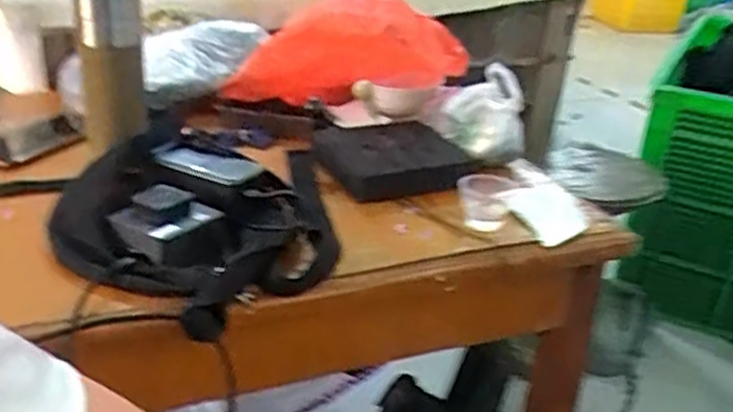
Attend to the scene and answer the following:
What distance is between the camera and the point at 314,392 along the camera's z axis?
1159 mm

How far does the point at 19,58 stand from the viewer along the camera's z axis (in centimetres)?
103.4

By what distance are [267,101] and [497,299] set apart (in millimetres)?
451

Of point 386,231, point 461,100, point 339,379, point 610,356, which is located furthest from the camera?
point 610,356

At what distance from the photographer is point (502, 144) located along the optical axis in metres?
0.855

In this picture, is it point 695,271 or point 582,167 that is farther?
point 695,271

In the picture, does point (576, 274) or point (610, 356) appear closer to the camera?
point (576, 274)

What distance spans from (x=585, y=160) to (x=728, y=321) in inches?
21.97

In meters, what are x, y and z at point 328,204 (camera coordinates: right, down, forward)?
(-0.040, -0.002, 0.754)

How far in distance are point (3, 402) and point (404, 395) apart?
1.810ft

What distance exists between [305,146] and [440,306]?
30.6 cm

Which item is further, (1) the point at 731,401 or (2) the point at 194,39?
(1) the point at 731,401

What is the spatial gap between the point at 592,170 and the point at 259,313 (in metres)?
0.819

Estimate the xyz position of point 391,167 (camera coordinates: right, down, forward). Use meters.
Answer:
(0.026, -0.041, 0.754)

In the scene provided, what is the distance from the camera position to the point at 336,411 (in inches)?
45.38

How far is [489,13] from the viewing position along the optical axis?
148.6 centimetres

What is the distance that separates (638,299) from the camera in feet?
5.158

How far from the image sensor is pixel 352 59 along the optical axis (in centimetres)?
99.8

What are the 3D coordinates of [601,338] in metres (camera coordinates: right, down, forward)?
(0.481, 0.271, 1.452)

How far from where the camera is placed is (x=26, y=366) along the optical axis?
0.298 metres

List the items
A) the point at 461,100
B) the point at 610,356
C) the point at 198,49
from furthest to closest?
the point at 610,356
the point at 198,49
the point at 461,100

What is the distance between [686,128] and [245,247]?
1.051 m

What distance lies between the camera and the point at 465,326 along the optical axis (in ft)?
2.273
